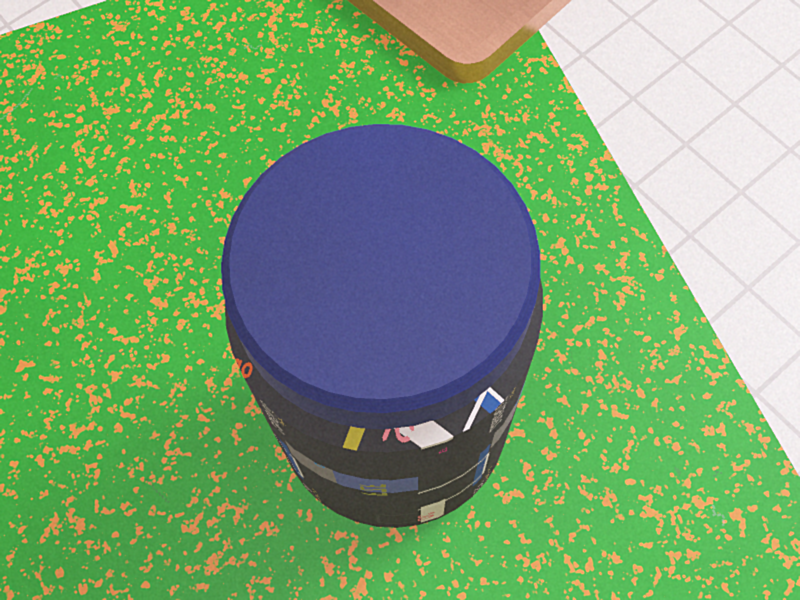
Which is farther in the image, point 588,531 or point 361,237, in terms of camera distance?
point 588,531

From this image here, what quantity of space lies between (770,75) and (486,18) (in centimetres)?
10.1

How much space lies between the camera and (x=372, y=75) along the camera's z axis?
13.12 inches

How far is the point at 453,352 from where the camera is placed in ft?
0.57

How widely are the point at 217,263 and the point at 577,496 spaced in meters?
0.13

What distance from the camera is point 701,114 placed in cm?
32.5

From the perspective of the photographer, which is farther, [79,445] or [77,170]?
[77,170]

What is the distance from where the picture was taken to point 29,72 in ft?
1.10

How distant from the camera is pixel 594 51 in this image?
336 millimetres

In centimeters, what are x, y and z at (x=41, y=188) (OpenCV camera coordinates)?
(-12.0, -3.7, 31.8)

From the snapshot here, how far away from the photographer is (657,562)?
266mm

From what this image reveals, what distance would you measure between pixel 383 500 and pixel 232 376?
8.0cm

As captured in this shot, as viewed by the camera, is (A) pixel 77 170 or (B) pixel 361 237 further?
(A) pixel 77 170

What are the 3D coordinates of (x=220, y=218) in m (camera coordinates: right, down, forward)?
(-0.059, -0.027, 0.312)

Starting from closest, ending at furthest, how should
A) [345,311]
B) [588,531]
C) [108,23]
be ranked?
[345,311] < [588,531] < [108,23]

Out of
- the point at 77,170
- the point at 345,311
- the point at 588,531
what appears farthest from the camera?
the point at 77,170

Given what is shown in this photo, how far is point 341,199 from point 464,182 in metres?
0.03

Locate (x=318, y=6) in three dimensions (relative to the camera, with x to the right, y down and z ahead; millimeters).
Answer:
(-30, -107, 346)

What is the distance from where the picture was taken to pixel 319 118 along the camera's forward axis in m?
0.33

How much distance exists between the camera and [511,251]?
18.1 cm

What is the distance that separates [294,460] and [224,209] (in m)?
0.11

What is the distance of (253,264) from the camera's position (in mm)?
181

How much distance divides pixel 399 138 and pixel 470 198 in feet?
0.07
